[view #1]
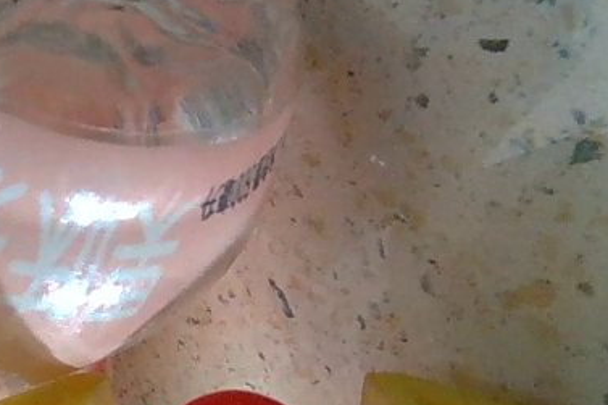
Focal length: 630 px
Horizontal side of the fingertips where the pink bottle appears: left
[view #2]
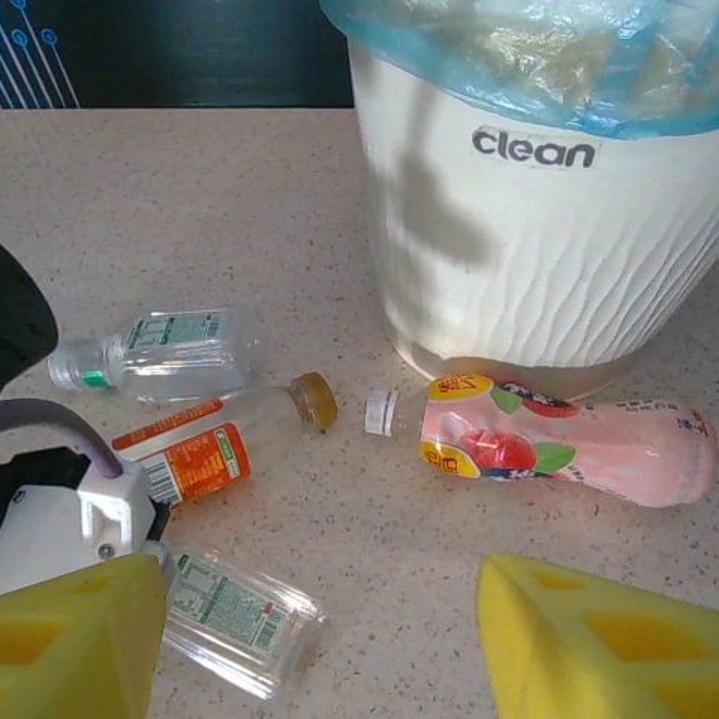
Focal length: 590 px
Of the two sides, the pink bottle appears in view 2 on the right.
